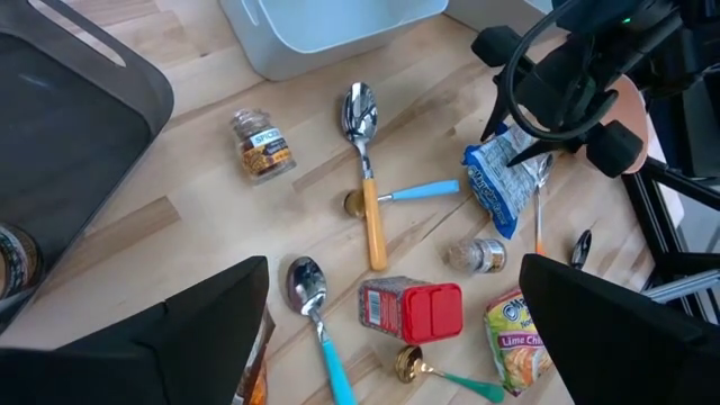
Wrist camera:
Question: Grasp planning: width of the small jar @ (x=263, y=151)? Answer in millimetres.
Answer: 38 millimetres

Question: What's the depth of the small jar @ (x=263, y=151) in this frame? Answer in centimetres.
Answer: 29.1 centimetres

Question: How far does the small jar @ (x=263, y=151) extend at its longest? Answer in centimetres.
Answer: 5.9 centimetres

